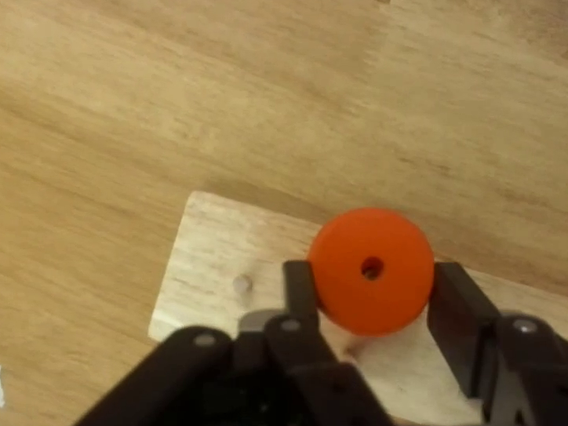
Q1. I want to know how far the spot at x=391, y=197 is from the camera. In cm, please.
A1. roughly 20.9 cm

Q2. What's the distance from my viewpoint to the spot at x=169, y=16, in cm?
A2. roughly 22.0 cm

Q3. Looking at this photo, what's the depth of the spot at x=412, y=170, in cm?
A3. roughly 21.0 cm

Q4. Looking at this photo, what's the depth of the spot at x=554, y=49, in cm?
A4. roughly 21.4 cm

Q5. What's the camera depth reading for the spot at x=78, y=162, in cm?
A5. roughly 21.3 cm

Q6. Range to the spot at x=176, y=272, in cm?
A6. roughly 20.1 cm

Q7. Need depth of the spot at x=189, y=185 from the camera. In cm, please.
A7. roughly 21.1 cm

